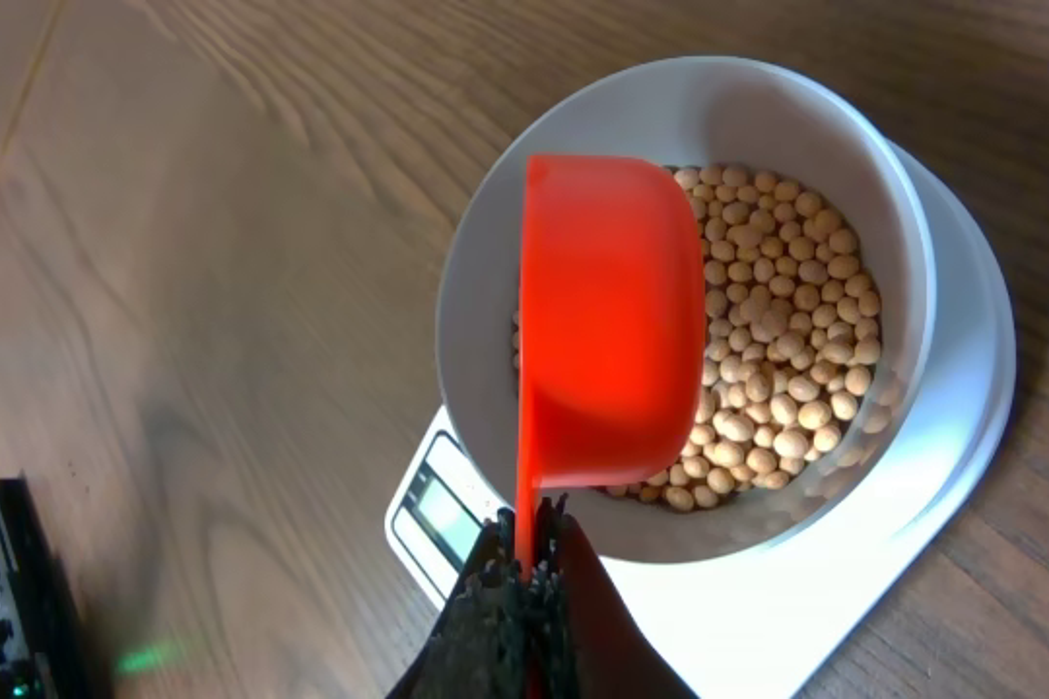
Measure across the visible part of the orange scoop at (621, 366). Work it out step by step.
Physical size ≈ 2.8 cm
Endpoints: (522, 364), (701, 368)
Size in pixels = √((701 - 522)² + (368 - 364)²) = 179 px
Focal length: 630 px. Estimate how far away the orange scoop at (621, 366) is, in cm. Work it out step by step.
Depth = focal length · physical size / size in pixels = 630 · 2.8 / 179 = 9.9 cm
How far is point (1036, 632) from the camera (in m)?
0.161
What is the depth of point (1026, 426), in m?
0.168
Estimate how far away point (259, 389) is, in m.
0.363
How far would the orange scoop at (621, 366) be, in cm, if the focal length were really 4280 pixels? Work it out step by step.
Depth = focal length · physical size / size in pixels = 4280 · 2.8 / 179 = 66.9 cm
